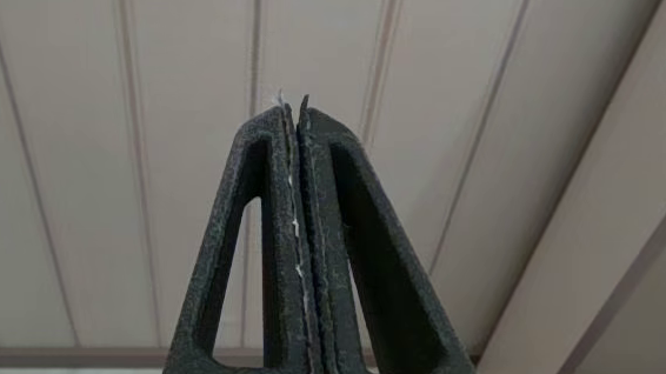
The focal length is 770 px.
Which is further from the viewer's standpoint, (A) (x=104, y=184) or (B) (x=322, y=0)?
(A) (x=104, y=184)

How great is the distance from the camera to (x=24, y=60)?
2.264 ft

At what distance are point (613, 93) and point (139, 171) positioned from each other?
48.9cm

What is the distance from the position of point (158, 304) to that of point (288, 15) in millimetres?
491

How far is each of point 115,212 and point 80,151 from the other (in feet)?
0.34

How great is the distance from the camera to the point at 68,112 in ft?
2.45

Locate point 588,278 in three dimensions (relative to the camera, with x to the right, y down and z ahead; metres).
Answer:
(0.247, 0.089, 0.802)

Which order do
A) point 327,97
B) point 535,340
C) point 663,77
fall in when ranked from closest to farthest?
1. point 663,77
2. point 327,97
3. point 535,340

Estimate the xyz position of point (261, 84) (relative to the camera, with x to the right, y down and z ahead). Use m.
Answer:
(-0.070, -0.100, 0.745)

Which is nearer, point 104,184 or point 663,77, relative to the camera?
point 663,77

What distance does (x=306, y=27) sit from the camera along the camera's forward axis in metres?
0.70

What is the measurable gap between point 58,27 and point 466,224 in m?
0.52

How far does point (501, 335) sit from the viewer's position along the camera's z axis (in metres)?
1.08

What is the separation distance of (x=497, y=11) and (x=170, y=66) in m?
0.30

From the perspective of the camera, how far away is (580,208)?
838mm

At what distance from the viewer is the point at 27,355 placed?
1.08 metres

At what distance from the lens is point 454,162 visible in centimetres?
85.8

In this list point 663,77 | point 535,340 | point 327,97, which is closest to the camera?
point 663,77

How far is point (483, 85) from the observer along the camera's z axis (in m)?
0.78

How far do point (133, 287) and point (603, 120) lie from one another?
1.924ft

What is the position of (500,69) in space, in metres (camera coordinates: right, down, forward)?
(0.157, -0.113, 0.763)

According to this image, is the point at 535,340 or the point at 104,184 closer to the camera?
the point at 104,184

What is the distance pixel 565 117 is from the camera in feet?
2.68
